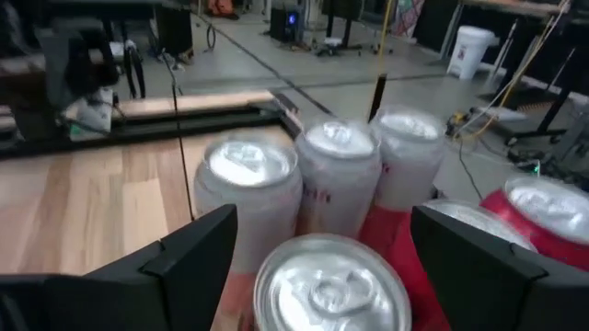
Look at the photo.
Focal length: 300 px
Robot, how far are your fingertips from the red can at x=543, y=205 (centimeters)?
Looks like 12.9 centimeters.
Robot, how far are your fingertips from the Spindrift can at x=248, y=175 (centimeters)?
Looks like 6.7 centimeters.
